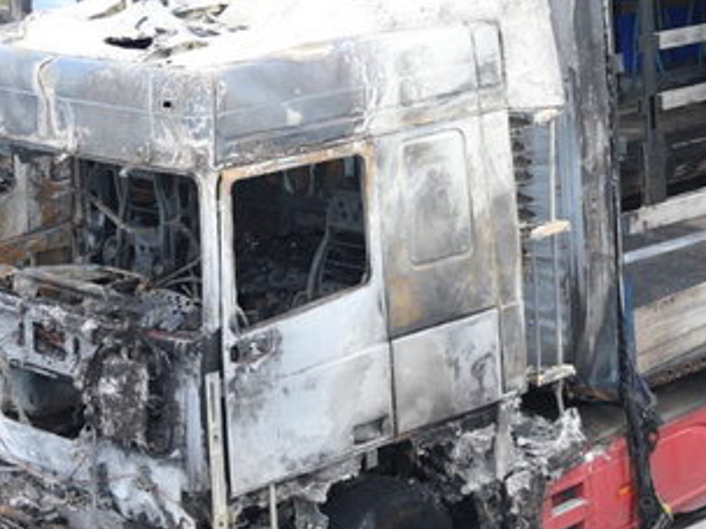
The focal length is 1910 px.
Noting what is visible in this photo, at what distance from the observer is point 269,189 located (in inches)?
339

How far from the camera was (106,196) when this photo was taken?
28.9ft

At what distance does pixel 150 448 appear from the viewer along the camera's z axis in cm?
757

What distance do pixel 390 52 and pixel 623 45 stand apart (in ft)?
16.0

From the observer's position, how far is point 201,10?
27.2ft

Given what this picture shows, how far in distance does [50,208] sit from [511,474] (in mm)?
2650

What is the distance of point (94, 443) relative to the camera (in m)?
7.83

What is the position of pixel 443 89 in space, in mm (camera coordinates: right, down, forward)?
(385, -738, 8055)

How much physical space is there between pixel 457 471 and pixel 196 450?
1446 mm

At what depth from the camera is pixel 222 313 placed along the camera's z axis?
7391 millimetres

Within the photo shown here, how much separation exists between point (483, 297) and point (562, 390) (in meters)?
0.80

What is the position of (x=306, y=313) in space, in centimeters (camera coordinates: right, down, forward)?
(-18, 20, 768)

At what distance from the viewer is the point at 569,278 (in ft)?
28.2

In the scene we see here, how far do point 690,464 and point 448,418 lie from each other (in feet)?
5.83

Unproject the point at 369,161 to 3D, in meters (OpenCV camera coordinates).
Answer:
(0.07, -0.42, 7.84)

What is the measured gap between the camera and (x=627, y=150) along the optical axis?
12.0m

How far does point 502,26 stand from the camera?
327 inches

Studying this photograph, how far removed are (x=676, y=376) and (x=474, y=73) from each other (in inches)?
79.4
